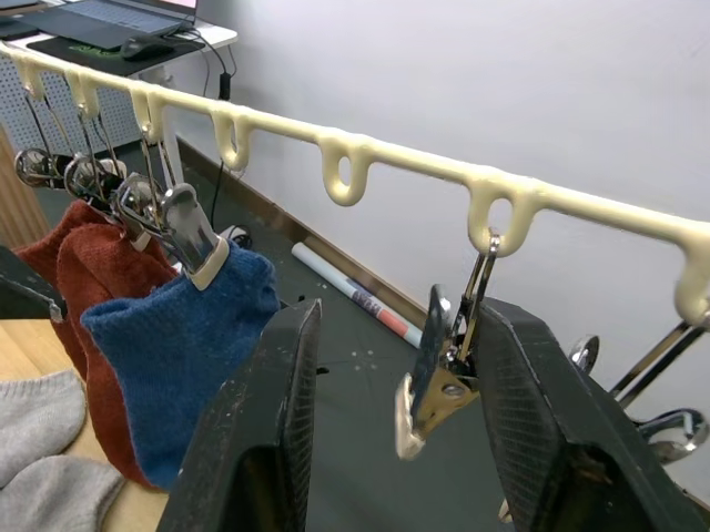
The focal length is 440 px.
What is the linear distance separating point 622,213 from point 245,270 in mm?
143

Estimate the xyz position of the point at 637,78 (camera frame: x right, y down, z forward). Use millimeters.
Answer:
(417, -276, 642)

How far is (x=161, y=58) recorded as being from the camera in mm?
929

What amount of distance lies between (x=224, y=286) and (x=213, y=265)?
1.2cm

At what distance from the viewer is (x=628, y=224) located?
71 mm

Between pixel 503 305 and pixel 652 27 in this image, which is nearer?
pixel 503 305

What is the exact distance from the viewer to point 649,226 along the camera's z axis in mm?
70

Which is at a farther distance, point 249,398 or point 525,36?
point 525,36

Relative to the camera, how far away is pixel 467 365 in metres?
0.11

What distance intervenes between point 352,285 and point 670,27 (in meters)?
0.91

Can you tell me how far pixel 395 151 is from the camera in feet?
0.30

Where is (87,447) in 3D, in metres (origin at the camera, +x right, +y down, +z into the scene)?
(-0.178, 0.121, 0.281)

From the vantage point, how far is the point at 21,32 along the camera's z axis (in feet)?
3.07

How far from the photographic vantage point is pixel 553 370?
0.07 meters

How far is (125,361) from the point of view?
18.0 centimetres

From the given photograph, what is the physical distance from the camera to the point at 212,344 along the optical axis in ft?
0.61

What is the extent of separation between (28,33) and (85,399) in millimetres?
1021

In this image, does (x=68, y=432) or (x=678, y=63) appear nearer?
(x=68, y=432)

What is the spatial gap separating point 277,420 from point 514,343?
42 millimetres

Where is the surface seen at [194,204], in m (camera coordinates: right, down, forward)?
(-0.058, -0.021, 0.154)

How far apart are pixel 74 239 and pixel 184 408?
90 mm

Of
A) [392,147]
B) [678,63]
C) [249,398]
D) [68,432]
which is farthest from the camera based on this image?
[678,63]

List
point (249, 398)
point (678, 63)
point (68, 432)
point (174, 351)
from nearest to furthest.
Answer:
point (249, 398)
point (174, 351)
point (68, 432)
point (678, 63)
